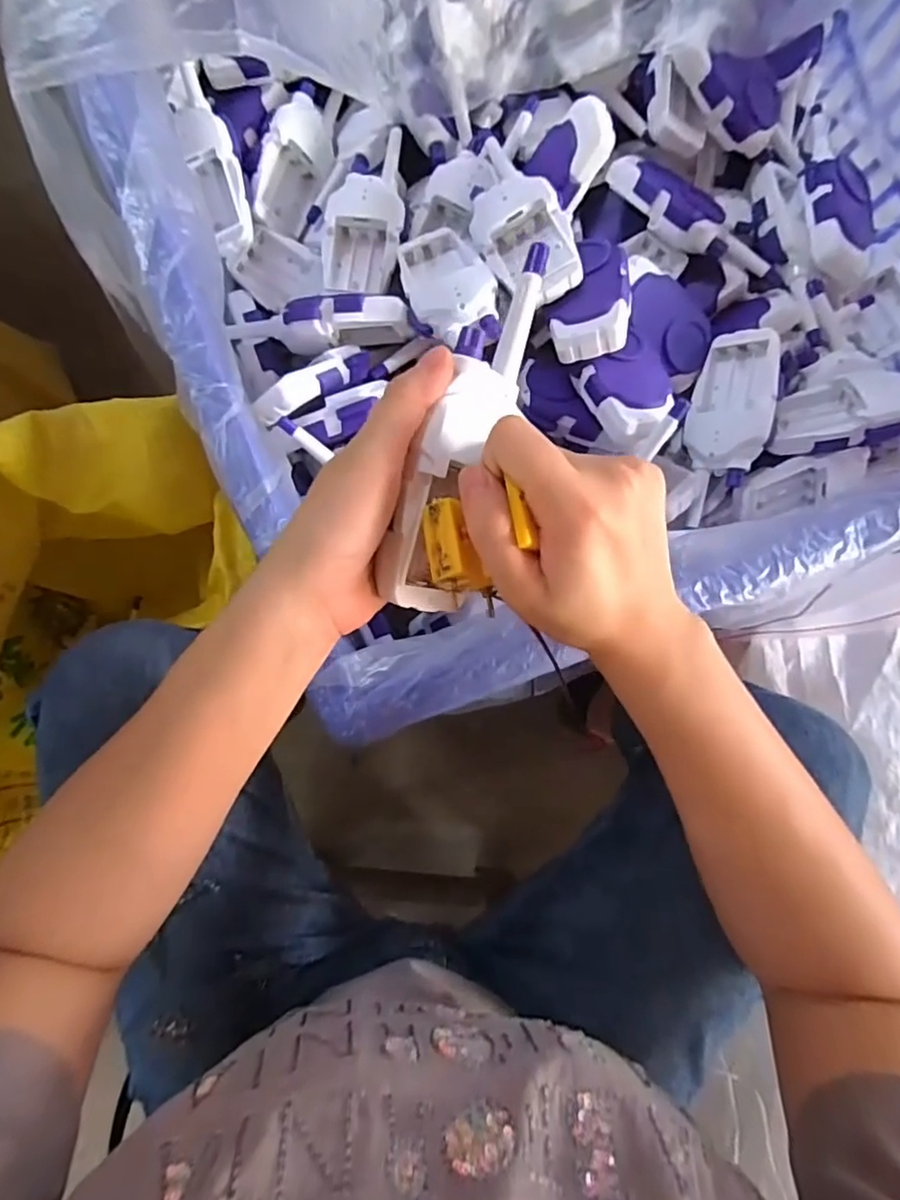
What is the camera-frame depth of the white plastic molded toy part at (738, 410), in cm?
48.8
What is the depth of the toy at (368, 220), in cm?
50.9
